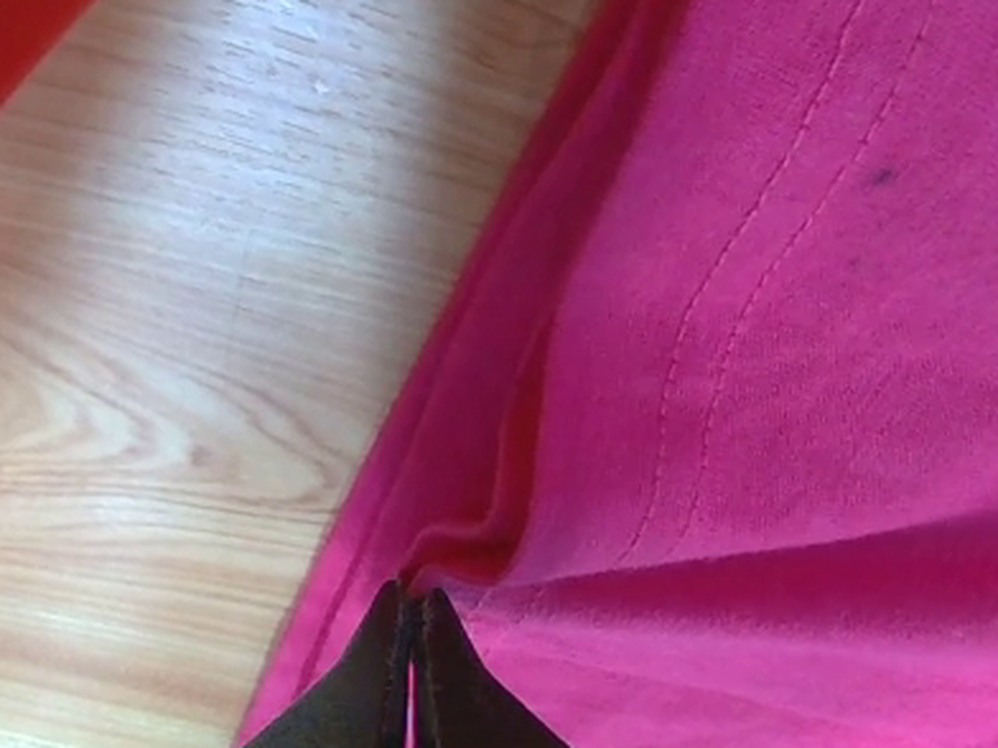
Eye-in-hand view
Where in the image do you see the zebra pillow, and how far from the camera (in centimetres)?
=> Not in this picture
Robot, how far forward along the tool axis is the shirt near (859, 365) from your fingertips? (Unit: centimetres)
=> Around 0.8 centimetres
